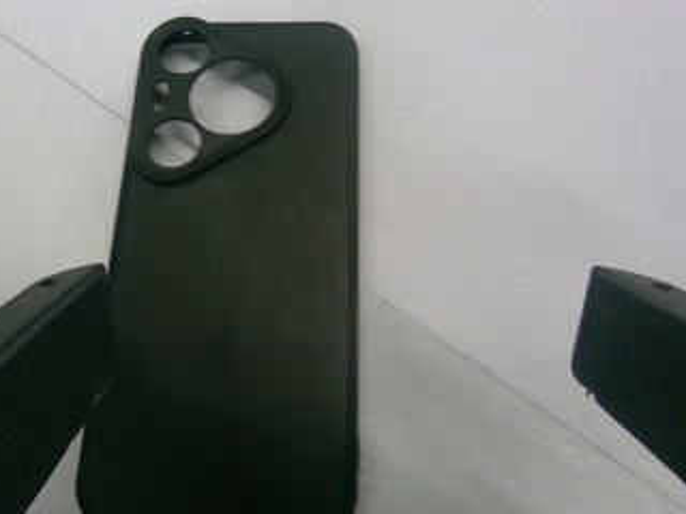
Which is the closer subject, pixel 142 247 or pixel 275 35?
pixel 142 247

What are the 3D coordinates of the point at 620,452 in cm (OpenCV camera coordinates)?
(7.9, 5.6, 14.1)

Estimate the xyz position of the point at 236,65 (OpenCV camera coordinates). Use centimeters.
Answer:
(-4.0, -7.1, 17.0)

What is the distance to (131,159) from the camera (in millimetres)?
149

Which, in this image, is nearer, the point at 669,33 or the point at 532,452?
the point at 532,452

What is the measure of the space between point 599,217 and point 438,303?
0.200 feet

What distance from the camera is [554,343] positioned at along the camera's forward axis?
0.148 m

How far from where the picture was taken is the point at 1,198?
0.154 meters

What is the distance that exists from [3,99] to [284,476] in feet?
0.557

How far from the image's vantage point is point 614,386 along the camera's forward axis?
0.084 metres

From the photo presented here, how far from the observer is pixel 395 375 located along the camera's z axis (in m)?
0.144

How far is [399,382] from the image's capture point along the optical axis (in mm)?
143

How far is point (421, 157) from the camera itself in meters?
0.164

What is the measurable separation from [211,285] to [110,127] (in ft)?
0.249

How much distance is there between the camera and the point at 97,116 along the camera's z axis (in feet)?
0.539

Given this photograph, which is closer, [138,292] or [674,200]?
[138,292]

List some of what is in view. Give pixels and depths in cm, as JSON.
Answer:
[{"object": "case", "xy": [243, 298], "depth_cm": 13.9}]

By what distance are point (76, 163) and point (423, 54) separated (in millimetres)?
133
